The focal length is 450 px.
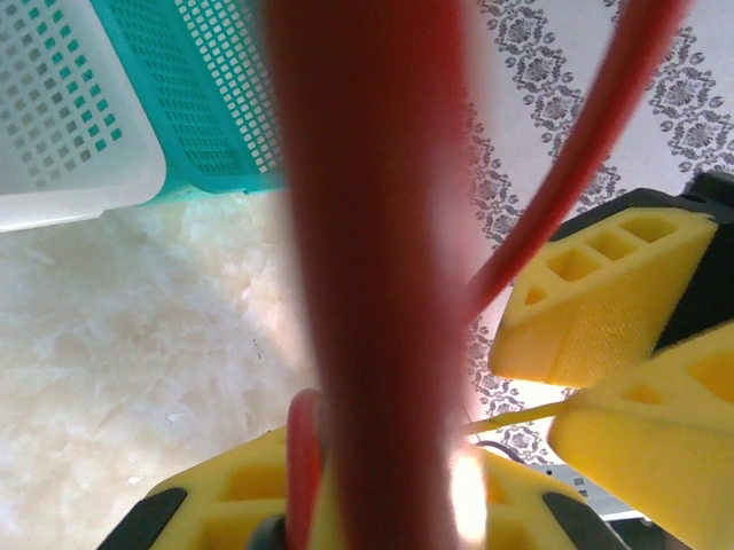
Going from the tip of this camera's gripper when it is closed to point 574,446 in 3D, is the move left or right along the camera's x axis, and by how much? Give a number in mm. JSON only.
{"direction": "right", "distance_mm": 40}

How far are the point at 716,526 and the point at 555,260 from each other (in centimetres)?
6.3

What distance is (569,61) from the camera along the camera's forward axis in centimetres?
61.1

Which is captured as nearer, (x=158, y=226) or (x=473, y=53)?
(x=158, y=226)

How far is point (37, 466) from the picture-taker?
26.1 centimetres

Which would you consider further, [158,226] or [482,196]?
[482,196]

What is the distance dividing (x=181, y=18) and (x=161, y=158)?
347 mm

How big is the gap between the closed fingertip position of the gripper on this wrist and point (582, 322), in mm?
62

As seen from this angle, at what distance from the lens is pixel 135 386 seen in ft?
1.08

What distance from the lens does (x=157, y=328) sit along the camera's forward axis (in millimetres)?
364

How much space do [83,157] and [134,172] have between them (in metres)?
0.05

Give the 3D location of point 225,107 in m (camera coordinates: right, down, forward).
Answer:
(-0.161, -0.206, 0.539)

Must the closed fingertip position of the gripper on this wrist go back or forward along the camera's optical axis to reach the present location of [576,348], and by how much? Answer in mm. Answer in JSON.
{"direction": "forward", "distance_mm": 22}

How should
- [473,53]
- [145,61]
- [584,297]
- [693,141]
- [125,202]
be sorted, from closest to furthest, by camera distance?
[584,297]
[125,202]
[145,61]
[693,141]
[473,53]

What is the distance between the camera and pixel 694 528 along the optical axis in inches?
3.16

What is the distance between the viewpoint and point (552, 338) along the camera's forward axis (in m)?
0.11

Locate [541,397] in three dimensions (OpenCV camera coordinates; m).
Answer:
(0.306, 0.198, 0.752)

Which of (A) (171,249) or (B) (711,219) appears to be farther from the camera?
(A) (171,249)

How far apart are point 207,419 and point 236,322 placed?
0.10 metres

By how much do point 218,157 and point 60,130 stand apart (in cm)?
21.8

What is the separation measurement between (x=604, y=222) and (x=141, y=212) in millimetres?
379

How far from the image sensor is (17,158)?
30.3 centimetres

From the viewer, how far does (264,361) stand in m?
0.45

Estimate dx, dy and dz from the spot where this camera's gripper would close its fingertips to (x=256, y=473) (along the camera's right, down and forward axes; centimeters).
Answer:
(-1.7, -0.3, -2.2)

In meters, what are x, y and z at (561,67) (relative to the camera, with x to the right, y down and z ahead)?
(0.279, -0.293, 0.617)

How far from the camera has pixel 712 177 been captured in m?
0.13

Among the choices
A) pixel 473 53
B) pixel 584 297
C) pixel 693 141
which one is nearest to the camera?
pixel 584 297
